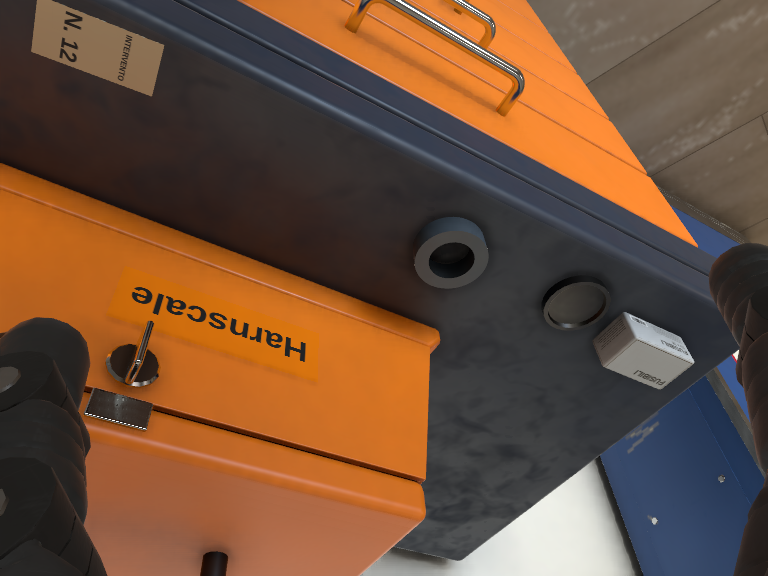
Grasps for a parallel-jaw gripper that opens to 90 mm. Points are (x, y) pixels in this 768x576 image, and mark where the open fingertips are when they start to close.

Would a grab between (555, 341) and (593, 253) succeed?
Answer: Yes

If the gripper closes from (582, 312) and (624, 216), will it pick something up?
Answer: No

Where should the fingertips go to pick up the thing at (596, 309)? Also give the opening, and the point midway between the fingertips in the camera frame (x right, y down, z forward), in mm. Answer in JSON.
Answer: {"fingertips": [[528, 317], [622, 282]], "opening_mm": 70, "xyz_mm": [138, 9, 460]}

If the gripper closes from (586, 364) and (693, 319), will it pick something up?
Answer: Yes

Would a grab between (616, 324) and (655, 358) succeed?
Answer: No

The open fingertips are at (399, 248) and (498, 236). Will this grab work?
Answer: Yes

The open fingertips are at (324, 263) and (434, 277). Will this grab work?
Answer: No

